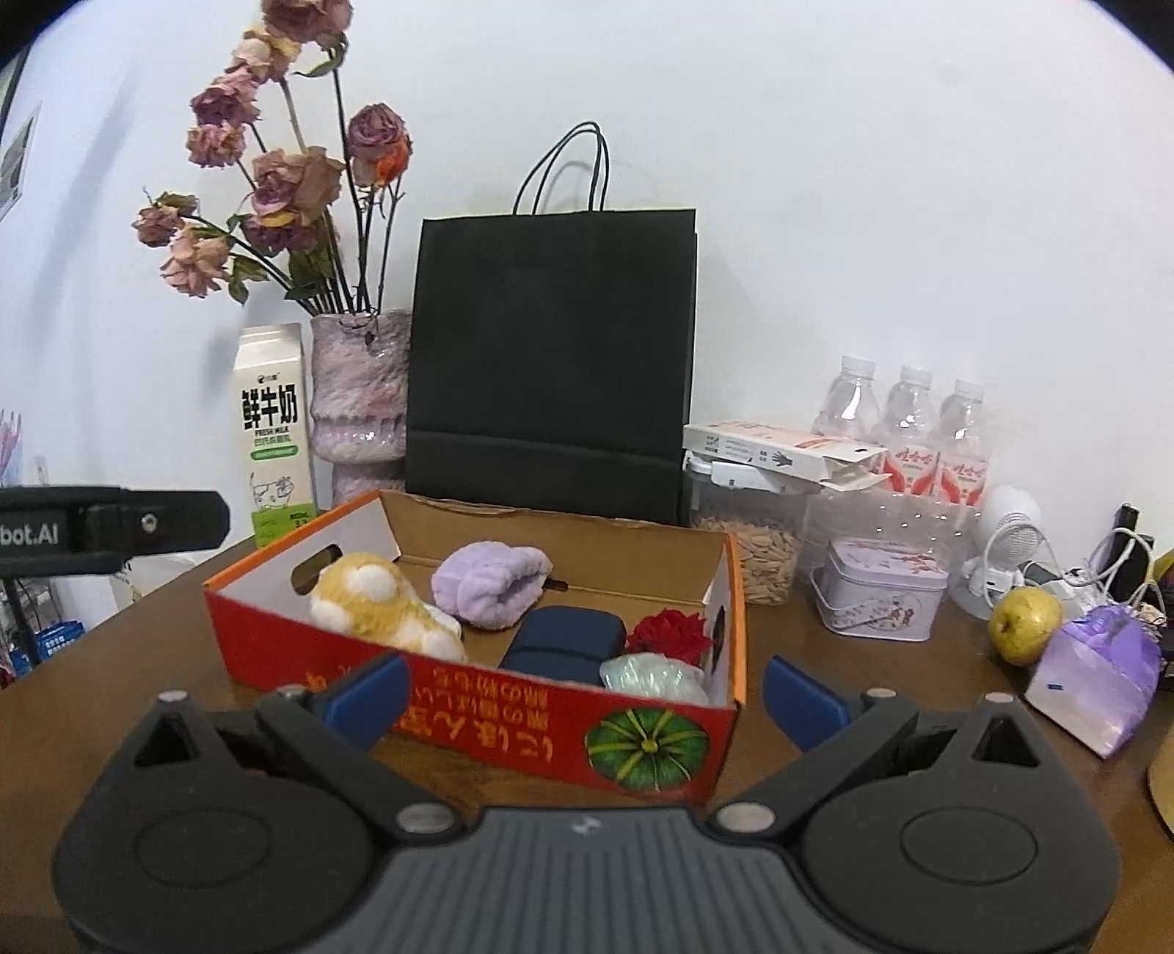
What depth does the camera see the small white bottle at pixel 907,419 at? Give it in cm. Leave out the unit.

45.3

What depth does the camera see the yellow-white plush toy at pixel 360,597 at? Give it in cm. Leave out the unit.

26.6

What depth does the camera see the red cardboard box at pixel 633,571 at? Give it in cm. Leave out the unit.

45.3

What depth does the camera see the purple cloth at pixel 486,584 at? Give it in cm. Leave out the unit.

37.4

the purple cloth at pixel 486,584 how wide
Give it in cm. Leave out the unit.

7.8

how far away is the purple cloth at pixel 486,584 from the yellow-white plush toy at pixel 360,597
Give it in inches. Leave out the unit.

4.6

